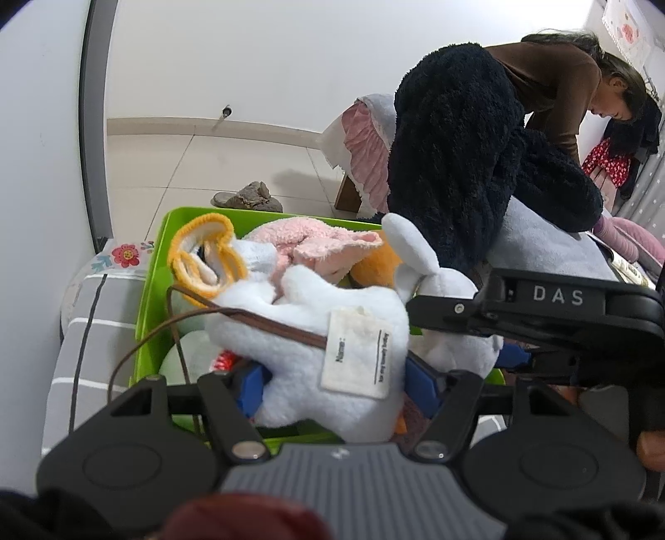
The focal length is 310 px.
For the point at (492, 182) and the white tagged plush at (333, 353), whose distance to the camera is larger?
The point at (492, 182) is further.
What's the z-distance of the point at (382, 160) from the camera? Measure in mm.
It's 695 mm away.
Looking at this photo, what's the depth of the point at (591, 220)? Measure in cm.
40.5 cm from the camera.
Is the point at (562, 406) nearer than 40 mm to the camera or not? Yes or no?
no
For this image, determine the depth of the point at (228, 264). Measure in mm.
Its depth is about 159 mm.
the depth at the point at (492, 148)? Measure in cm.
36.9 cm from the camera.
